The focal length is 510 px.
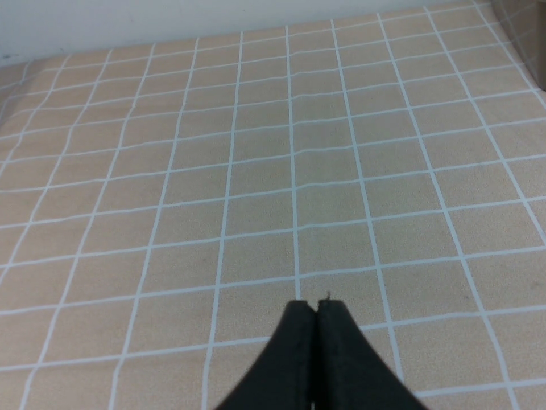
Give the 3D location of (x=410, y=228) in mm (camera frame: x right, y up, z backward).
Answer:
(84, -14, -307)

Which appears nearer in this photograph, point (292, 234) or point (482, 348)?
point (482, 348)

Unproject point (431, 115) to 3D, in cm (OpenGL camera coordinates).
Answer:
(12.0, 6.8, -38.3)

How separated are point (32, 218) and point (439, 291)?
285 millimetres

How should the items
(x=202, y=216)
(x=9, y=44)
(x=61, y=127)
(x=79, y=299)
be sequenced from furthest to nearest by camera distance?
(x=9, y=44) → (x=61, y=127) → (x=202, y=216) → (x=79, y=299)

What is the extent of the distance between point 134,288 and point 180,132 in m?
0.159

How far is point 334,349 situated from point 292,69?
410 mm

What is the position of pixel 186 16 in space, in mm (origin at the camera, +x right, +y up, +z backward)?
(-91, 198, -553)

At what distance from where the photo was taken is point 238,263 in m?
0.312

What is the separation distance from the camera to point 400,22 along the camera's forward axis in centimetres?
50.6

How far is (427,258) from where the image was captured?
11.36 inches

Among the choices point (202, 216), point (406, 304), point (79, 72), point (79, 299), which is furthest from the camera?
point (79, 72)

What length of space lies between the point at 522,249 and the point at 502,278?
0.025 m

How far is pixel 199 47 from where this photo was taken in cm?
53.8

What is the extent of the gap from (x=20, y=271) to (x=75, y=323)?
68 mm

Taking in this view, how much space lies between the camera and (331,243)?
0.310 meters

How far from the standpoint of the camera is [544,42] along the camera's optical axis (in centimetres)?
34.8

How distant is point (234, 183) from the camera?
36.8 cm

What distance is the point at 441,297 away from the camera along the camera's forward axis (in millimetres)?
268

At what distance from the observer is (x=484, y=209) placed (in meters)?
0.306

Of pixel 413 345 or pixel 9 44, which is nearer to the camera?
pixel 413 345

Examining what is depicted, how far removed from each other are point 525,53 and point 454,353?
26.7 cm

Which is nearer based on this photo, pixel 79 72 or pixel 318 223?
pixel 318 223
